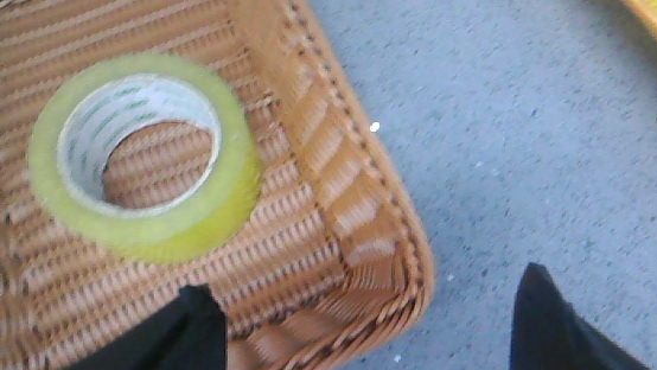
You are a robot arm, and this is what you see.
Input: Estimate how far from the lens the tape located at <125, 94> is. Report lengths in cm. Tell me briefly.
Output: Approximately 32.5 centimetres.
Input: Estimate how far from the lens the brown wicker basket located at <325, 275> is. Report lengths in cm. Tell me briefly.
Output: Approximately 33.4 centimetres.
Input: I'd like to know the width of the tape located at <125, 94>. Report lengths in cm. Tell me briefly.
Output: Approximately 12.0 centimetres.
